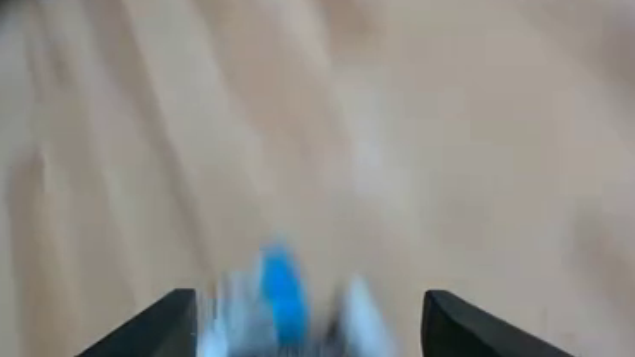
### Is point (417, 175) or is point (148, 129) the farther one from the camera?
Point (148, 129).

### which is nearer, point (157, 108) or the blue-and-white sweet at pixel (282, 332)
The blue-and-white sweet at pixel (282, 332).

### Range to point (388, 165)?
24.7 centimetres.

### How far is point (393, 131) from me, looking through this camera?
25.4 centimetres.

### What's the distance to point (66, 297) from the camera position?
28.8 centimetres.

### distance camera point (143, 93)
33.9 centimetres.

